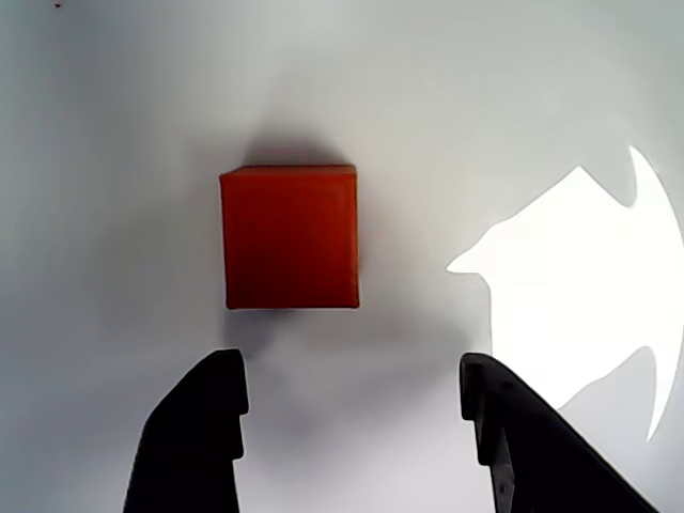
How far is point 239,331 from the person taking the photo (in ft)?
0.392

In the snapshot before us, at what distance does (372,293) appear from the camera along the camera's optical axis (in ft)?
0.397

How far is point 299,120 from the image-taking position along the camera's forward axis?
0.115 meters

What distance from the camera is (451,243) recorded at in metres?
0.121

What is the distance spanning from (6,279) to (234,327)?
60mm

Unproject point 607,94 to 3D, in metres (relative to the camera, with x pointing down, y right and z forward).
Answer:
(-0.036, 0.051, 0.121)

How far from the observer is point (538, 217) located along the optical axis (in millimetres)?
122

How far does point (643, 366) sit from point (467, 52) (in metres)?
0.086

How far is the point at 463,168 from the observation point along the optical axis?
12.0 centimetres

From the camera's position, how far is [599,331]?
0.418ft

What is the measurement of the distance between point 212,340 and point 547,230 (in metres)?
0.076

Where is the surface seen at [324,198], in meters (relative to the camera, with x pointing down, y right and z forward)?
(-0.009, -0.010, 0.096)

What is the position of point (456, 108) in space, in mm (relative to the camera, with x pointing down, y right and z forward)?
(-30, 15, 118)

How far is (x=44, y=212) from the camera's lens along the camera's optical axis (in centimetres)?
11.1

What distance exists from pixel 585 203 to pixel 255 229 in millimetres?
71

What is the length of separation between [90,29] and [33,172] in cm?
3.5

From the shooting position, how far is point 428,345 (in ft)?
0.406

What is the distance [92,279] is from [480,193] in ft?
0.283
